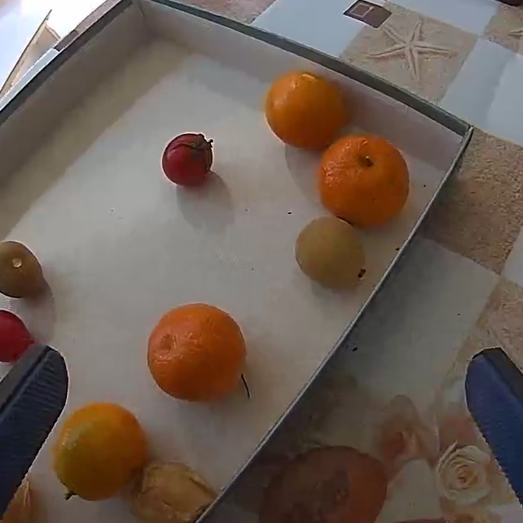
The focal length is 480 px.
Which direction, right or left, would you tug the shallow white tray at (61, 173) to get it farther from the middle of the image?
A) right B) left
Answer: B
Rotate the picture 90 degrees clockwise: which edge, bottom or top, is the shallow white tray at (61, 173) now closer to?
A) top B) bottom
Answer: A
